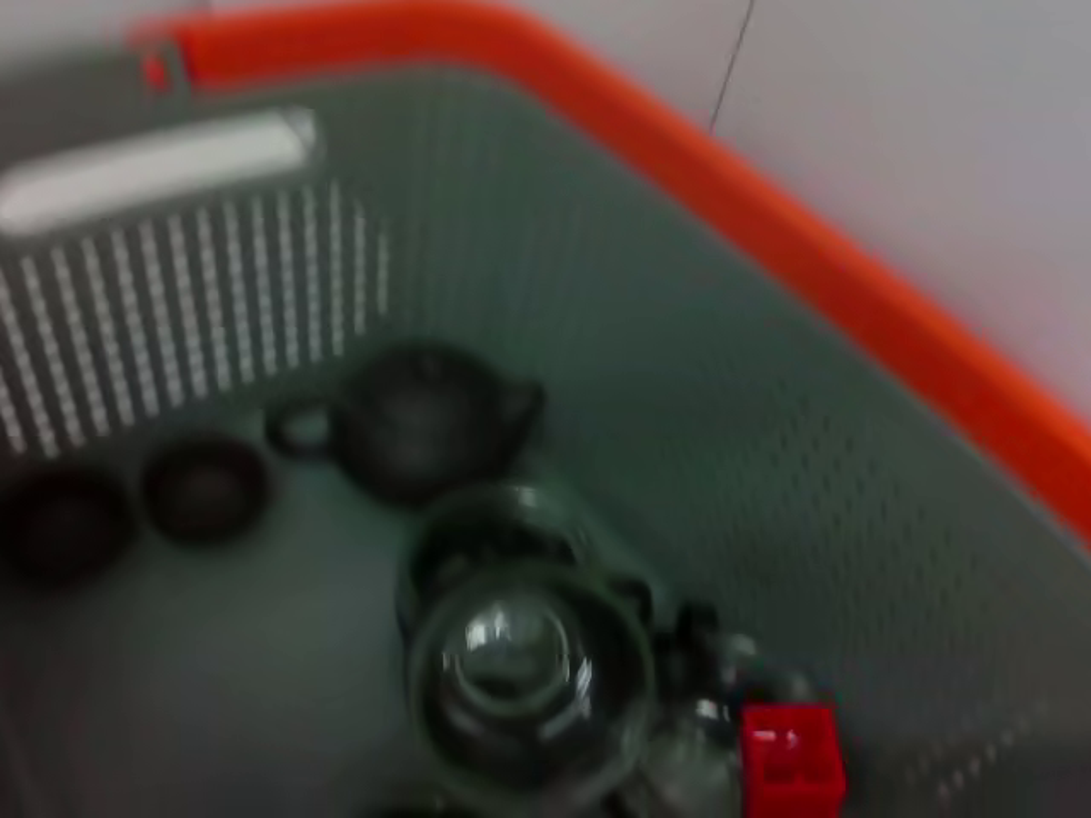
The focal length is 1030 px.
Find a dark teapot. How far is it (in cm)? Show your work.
Position in the image: (427, 421)
Endpoints: (369, 491), (436, 343)
Apparent size = sqrt((436 - 369)^2 + (491 - 343)^2) = 162 px
True size ≈ 6.7 cm
Depth = focal length * true size / apparent size = 1030 * 6.7 / 162 = 42.6 cm
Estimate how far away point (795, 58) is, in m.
0.358
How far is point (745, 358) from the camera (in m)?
0.340
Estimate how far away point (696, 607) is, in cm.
39.3
